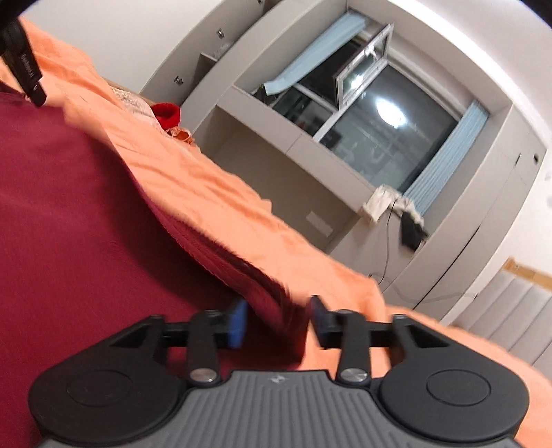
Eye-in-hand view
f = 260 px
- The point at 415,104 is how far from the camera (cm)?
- I'd estimate 220.4 cm.
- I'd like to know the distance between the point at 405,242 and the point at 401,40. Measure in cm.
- It comes to 209.6 cm.
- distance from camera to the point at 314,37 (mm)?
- 1936 mm.
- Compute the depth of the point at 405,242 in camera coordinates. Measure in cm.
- Maybe 163.9 cm.
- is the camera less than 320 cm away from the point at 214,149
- yep
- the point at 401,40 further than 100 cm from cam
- yep
